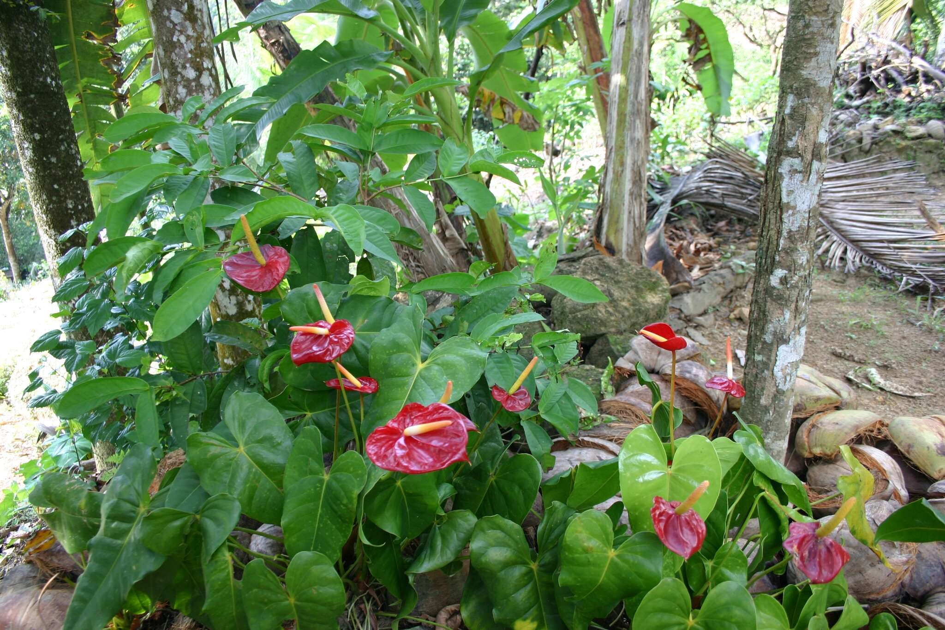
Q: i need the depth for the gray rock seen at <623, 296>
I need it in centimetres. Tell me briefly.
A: Close to 208.2 cm.
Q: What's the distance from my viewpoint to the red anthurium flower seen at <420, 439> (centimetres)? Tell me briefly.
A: 79.1 cm.
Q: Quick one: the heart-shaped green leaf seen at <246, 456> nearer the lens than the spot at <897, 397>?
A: yes
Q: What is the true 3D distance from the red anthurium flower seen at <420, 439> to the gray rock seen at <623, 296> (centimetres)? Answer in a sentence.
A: It's about 140.4 cm.
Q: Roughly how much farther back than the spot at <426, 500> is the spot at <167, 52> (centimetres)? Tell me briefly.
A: by 62.4 cm
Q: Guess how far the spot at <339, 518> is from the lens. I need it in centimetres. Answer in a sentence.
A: It's about 90.3 cm away.
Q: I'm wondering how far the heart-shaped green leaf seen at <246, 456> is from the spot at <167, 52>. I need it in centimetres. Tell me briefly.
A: Around 108.4 cm.
